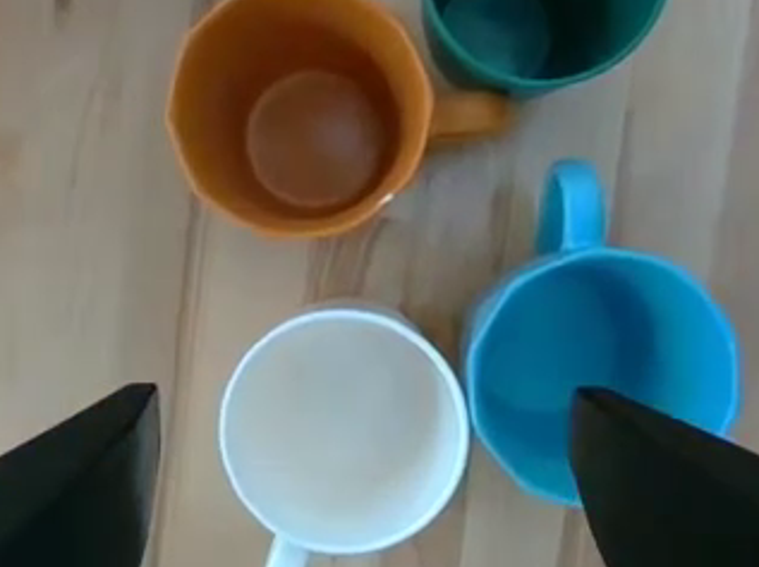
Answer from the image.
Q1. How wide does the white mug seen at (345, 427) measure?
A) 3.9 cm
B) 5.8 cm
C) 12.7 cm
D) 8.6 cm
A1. D) 8.6 cm

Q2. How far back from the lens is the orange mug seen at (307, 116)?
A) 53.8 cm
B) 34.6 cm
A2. B) 34.6 cm

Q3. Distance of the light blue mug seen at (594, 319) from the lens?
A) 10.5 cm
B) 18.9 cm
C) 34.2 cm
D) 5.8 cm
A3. C) 34.2 cm

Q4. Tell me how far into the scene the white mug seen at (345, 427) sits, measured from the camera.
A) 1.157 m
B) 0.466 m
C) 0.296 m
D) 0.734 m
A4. C) 0.296 m

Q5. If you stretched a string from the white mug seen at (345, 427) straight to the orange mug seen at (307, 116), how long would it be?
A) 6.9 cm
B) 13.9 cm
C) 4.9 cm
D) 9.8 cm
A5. B) 13.9 cm

